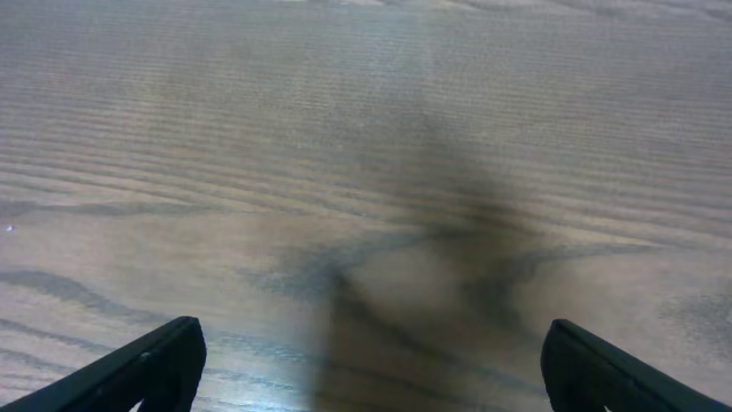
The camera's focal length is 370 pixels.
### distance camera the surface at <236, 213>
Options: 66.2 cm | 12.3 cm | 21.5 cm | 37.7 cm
21.5 cm

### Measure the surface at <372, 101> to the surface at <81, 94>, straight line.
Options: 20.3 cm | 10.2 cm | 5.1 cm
20.3 cm

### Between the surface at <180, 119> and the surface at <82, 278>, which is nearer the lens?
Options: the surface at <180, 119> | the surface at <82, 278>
the surface at <82, 278>

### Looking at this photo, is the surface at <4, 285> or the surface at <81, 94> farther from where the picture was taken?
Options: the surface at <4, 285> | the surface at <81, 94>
the surface at <81, 94>

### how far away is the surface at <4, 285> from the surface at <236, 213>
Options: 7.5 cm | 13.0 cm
13.0 cm

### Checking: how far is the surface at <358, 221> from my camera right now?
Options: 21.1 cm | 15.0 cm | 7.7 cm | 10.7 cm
21.1 cm

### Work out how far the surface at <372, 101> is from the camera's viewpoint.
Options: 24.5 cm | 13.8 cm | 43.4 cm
24.5 cm

